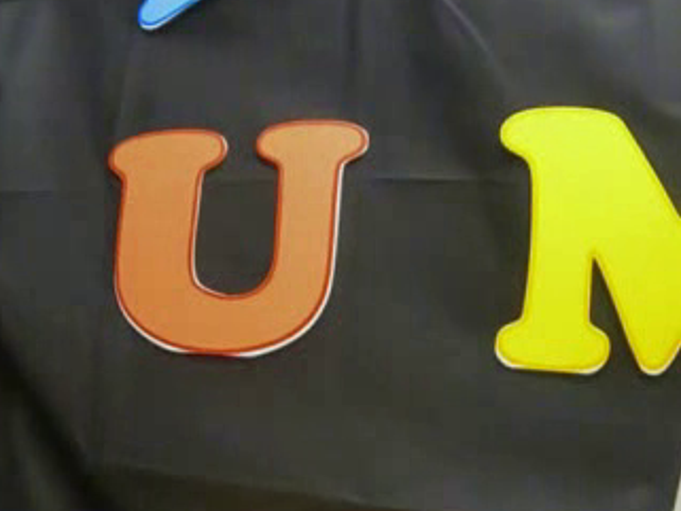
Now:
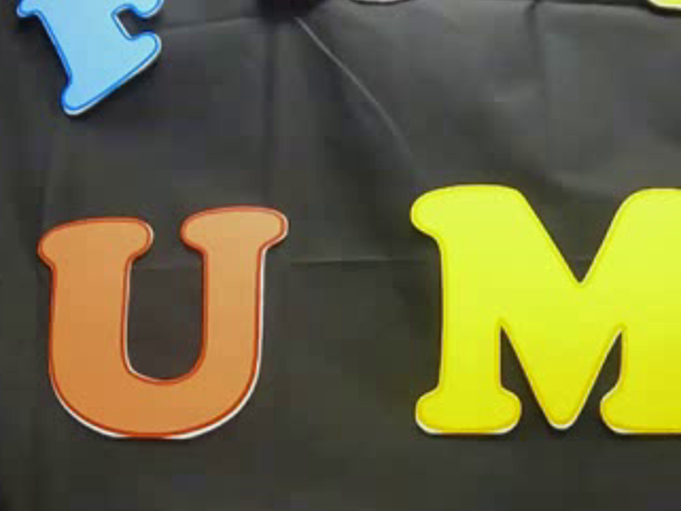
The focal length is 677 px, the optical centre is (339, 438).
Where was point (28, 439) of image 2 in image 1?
[90, 353]
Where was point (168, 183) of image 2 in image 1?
[245, 97]
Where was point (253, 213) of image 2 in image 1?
[332, 126]
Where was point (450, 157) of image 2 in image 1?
[545, 78]
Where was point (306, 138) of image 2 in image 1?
[391, 54]
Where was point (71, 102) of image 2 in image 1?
[147, 18]
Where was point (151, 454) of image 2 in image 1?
[215, 373]
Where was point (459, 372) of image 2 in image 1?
[545, 303]
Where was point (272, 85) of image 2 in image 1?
[356, 1]
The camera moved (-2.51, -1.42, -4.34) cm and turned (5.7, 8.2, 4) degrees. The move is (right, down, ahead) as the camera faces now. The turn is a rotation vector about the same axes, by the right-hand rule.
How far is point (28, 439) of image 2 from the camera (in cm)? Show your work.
In image 1: (90, 353)
Lens distortion: too large to triangulate
Estimated depth ≈ 70.1 cm
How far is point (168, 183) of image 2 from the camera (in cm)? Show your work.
In image 1: (245, 97)
Lens distortion: too large to triangulate
Estimated depth ≈ 67.8 cm
